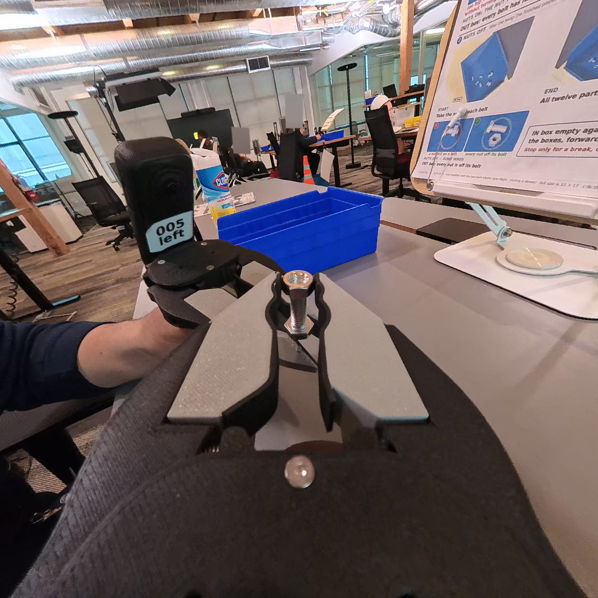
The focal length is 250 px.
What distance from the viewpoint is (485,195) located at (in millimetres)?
291

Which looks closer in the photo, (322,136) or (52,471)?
(52,471)

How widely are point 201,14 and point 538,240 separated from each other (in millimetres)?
6502

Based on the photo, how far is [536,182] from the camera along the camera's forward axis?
0.256 metres

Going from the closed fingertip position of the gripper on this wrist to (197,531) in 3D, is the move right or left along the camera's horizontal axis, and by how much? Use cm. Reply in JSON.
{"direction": "left", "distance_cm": 1.7}

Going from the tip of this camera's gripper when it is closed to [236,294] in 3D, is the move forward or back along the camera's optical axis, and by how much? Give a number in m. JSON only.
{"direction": "forward", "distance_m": 0.062}

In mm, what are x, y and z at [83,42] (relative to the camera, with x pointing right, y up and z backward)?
(-3317, 3956, -3870)

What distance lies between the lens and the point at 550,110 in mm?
244

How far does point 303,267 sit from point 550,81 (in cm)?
35.1

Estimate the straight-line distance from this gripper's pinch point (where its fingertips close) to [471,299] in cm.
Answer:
29.3

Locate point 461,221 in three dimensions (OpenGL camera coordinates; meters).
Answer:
(0.354, 0.169, -0.549)

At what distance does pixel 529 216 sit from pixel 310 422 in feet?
6.648

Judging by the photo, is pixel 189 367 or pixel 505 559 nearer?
pixel 505 559

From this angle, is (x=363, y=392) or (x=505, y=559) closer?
(x=505, y=559)

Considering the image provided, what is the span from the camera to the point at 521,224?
1.602 ft

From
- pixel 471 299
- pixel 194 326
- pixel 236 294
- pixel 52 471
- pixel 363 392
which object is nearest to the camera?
pixel 363 392

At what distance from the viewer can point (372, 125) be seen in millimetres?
2628

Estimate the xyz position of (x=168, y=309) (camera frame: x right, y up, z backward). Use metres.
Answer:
(-0.088, -0.007, -0.169)

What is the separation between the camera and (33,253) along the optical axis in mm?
4623

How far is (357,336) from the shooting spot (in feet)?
0.293

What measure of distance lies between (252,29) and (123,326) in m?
6.979

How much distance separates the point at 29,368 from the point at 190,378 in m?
0.368

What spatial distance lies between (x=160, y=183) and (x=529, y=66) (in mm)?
375

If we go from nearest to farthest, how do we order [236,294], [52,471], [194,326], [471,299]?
[194,326] → [236,294] → [471,299] → [52,471]

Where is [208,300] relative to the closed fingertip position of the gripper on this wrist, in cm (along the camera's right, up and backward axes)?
(-6.3, -1.5, -2.3)

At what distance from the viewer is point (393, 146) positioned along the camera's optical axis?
249.3 cm

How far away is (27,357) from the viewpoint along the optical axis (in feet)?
0.978
